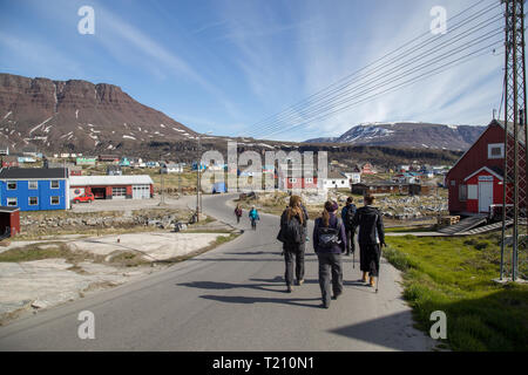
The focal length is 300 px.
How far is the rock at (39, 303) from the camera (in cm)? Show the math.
Edge pixels: (31, 303), (47, 305)
Real span ~ 32.1 cm
Span in the image = sqrt((47 - 31)**2 + (305 - 303)**2) = 16 px
Depth = focal length * real span / span in the image = 300 * 32.1 / 16 = 601.9 cm
